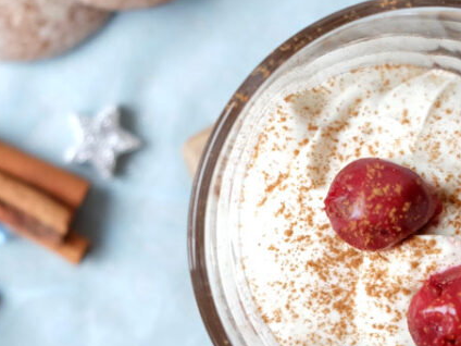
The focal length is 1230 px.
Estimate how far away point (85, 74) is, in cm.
38.1
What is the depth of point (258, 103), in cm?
28.8
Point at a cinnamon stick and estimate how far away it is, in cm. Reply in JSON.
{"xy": [14, 219], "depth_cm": 37.6}
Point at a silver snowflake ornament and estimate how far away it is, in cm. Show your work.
Position in the image: (101, 140)
Endpoints: (70, 162), (121, 125)
Size in the image = sqrt((121 - 70)^2 + (162 - 125)^2) = 63 px
True size ≈ 1.9 cm
Depth = focal length * true size / size in the image = 1230 * 1.9 / 63 = 37.1 cm
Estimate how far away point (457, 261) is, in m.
0.272
